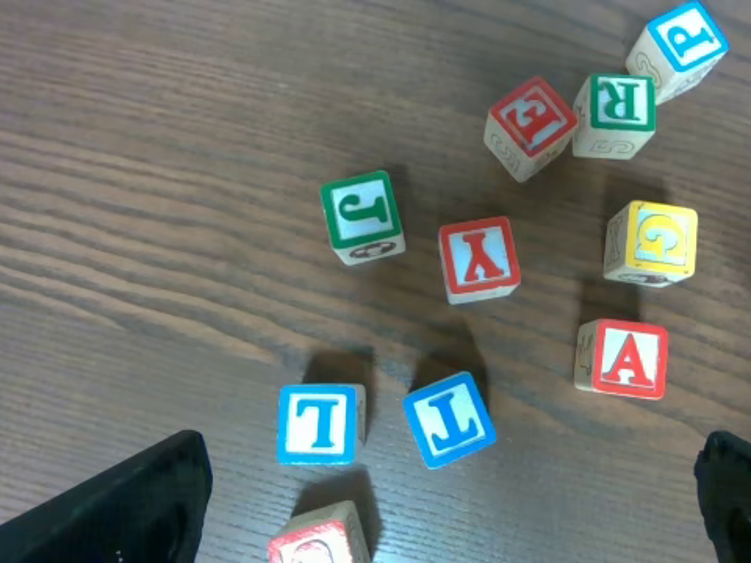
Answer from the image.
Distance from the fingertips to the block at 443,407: 10.8 centimetres.
